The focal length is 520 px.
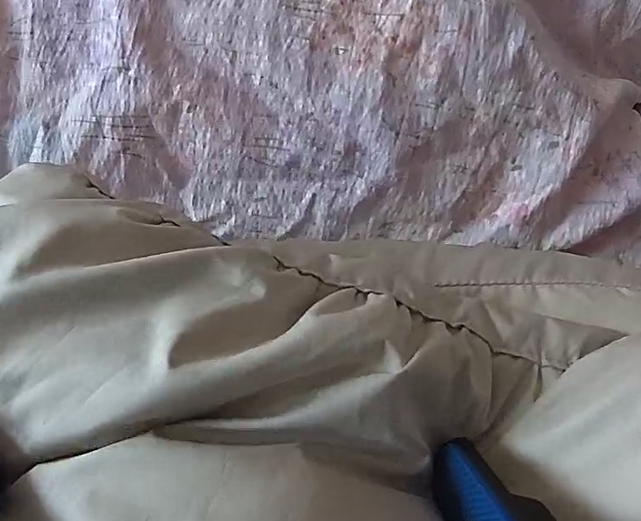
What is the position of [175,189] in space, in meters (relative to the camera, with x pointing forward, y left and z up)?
(0.202, 0.057, 0.029)

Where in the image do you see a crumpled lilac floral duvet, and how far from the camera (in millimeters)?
[220,5], 180 millimeters

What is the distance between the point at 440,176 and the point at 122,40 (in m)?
0.135

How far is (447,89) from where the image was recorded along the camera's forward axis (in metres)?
0.189

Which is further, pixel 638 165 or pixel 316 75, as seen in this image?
pixel 638 165

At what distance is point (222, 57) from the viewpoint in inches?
7.30

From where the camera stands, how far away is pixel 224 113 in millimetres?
189

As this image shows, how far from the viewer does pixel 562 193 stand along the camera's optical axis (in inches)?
8.13

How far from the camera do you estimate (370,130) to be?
192 millimetres

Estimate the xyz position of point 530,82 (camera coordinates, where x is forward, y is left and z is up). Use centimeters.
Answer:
(19.1, -8.7, 7.2)

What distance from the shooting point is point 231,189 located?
20.3 cm

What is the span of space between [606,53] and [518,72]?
0.090 meters

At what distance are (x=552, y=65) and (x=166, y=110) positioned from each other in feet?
0.515

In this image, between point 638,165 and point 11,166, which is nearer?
point 11,166

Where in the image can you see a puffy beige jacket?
(220,343)

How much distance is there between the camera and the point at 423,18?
0.182m

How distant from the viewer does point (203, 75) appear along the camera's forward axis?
0.610 feet

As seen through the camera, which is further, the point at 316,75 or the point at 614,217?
the point at 614,217

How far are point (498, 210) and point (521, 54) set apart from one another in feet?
0.214
